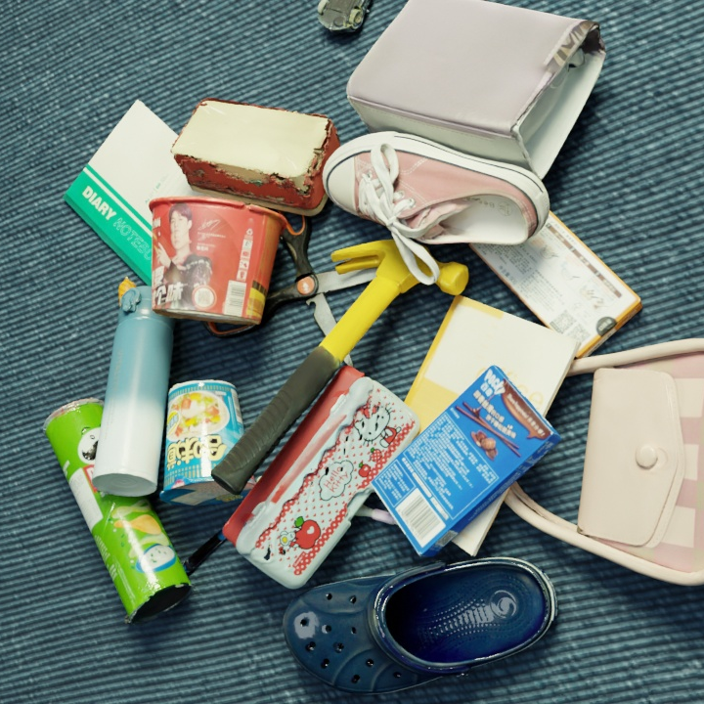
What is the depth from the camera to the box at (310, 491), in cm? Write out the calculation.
Opposite edges: (387, 388), (255, 567)
Physical size across the line of sight ≈ 20.8 cm
Apparent size = √((387 - 255)² + (567 - 388)²) = 222 px
Focal length ≈ 900 px
Depth = focal length × physical size / apparent size = 900 × 20.8 / 222 = 84.3 cm
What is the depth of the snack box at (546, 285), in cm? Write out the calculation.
Opposite edges: (475, 243), (587, 355)
Physical size across the line of sight ≈ 14.5 cm
Apparent size = √((587 - 475)² + (355 - 243)²) = 158 px
Depth = focal length × physical size / apparent size = 900 × 14.5 / 158 = 82.6 cm
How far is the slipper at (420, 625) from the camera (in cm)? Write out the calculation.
Opposite edges: (290, 651), (556, 599)
Physical size across the line of sight ≈ 23.8 cm
Apparent size = √((556 - 290)² + (651 - 599)²) = 271 px
Depth = focal length × physical size / apparent size = 900 × 23.8 / 271 = 79.0 cm
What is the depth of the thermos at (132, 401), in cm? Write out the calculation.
Opposite edges: (149, 286), (120, 495)
Physical size across the line of sight ≈ 21.7 cm
Apparent size = √((149 - 120)² + (495 - 286)²) = 211 px
Depth = focal length × physical size / apparent size = 900 × 21.7 / 211 = 92.6 cm
